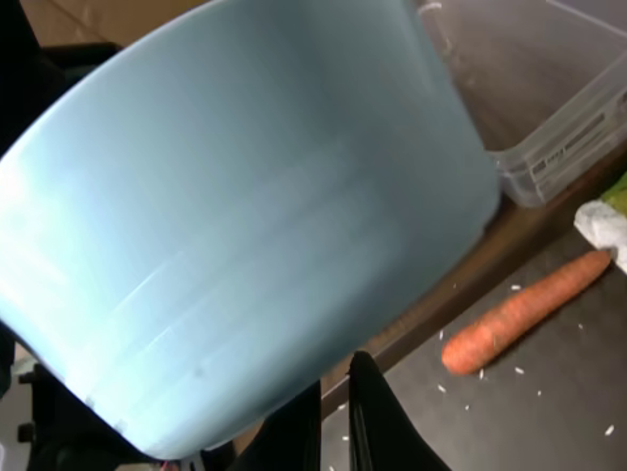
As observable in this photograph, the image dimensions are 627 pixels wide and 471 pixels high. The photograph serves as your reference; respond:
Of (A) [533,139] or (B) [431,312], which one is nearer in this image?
(A) [533,139]

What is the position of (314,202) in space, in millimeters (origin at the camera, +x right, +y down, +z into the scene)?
(0, -4, 58)

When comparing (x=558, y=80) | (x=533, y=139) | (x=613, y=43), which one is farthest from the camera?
(x=558, y=80)

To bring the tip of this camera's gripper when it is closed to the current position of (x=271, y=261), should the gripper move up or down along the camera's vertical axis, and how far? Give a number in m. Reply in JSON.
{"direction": "up", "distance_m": 0.031}

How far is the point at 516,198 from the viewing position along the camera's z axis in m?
0.321

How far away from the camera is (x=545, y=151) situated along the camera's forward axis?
26.3 cm

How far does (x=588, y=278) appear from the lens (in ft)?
0.896

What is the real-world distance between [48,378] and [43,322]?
365 millimetres

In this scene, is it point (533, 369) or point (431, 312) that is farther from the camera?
point (431, 312)

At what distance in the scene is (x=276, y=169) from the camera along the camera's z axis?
56 mm

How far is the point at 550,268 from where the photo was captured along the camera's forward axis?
300 mm

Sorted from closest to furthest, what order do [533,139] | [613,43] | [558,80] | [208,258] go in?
[208,258]
[533,139]
[613,43]
[558,80]

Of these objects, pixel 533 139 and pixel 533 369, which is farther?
pixel 533 369

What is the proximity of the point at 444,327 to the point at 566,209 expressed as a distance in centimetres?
12.8

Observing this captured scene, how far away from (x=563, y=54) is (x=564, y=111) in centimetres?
15.0

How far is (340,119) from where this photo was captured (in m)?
0.059

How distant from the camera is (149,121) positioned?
5.5cm

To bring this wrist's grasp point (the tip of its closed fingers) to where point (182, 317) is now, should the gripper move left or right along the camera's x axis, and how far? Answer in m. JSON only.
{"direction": "left", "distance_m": 0.022}

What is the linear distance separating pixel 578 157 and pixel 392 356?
20.6 centimetres

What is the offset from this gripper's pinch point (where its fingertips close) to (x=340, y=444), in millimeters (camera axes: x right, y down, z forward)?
(18, 139, 257)

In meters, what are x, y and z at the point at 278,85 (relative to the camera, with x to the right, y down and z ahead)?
(-0.005, -0.020, 0.057)

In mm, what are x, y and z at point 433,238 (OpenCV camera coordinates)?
(19, 1, 65)

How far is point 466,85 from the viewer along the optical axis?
40.6 centimetres

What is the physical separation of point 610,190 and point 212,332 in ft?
1.026

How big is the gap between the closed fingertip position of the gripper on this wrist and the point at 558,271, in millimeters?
251

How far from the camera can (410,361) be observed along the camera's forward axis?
1.117ft
